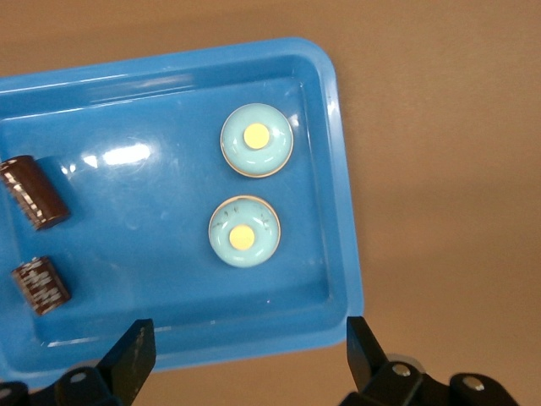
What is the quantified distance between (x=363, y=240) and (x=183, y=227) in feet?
0.553

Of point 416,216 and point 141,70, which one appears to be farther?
point 416,216

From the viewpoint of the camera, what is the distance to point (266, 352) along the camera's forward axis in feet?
0.935

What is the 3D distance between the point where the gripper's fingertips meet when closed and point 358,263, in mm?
143

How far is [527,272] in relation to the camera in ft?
1.031

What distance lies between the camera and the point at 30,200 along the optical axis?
27.3 centimetres

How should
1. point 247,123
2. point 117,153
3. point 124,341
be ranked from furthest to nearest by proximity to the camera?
1. point 117,153
2. point 247,123
3. point 124,341

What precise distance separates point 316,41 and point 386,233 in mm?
188

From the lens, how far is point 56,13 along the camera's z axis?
0.947ft

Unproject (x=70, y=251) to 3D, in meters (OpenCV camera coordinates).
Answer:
(-0.190, 0.044, 0.305)

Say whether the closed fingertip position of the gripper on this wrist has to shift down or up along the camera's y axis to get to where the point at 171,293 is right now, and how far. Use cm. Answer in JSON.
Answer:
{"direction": "down", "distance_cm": 2.4}

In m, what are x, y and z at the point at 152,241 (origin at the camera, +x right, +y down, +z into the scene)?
(-0.112, 0.035, 0.305)

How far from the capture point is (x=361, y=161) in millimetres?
304

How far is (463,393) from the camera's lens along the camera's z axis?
0.301 ft

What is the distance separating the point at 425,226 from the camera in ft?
1.015

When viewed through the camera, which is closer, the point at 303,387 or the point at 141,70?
the point at 141,70

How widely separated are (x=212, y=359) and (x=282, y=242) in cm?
12.0

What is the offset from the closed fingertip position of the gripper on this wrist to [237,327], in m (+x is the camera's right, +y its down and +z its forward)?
(-0.022, 0.056, 0.142)

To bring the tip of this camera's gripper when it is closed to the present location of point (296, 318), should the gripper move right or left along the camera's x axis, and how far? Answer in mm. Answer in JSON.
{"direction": "right", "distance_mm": 33}

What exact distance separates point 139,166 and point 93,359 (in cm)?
18.2

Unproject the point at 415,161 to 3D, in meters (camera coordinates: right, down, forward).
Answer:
(0.133, -0.040, 0.304)

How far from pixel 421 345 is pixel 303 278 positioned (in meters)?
0.136

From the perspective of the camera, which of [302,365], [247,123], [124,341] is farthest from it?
[302,365]

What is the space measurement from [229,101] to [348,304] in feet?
0.683

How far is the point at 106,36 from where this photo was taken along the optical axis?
0.292 metres

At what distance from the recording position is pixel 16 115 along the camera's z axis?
0.291 m

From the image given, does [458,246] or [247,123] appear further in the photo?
[458,246]
